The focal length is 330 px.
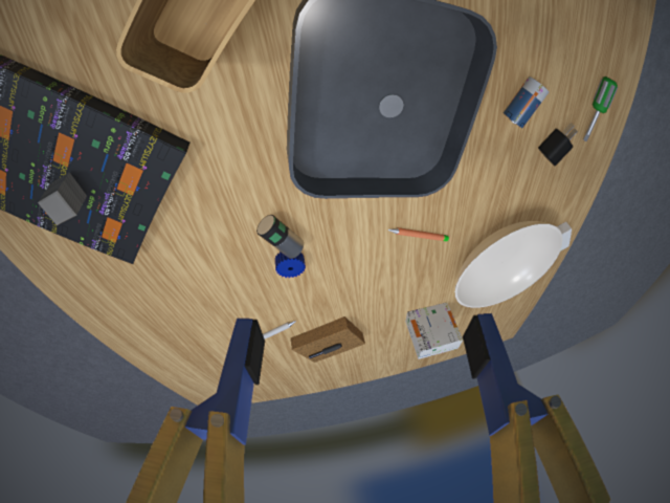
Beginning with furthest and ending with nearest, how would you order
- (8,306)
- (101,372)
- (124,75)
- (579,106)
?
(101,372)
(8,306)
(579,106)
(124,75)

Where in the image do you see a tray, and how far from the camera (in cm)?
(375, 67), 24.2 cm

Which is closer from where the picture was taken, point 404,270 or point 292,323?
point 404,270

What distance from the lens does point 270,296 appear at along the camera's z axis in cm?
45.2

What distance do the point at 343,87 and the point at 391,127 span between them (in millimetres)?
61

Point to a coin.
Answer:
(391, 106)

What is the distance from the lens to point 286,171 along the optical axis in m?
0.309

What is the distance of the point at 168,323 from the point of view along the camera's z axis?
461mm

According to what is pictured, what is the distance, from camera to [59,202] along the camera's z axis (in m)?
0.217

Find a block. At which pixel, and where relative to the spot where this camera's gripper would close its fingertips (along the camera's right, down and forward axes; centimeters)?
(63, 199), offset (-24.9, -7.6, 8.9)

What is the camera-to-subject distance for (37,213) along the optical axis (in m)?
0.247

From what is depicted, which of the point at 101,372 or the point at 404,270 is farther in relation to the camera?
the point at 101,372

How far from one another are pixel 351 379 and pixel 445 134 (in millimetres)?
642

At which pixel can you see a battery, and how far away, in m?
(280, 236), 0.337 m

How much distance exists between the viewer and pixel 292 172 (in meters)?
0.274

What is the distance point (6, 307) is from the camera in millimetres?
1285

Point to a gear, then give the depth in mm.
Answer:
(289,265), 386 mm

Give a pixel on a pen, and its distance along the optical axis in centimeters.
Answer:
(420, 234), 40.1 centimeters

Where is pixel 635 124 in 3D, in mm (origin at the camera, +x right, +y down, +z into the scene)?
(1587, -671, 1131)

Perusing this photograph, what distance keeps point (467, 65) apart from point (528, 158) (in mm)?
161

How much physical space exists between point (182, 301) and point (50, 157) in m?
0.268

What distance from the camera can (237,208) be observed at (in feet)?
1.081

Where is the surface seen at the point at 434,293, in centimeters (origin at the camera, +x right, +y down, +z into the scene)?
(16.7, 7.1, 53.2)
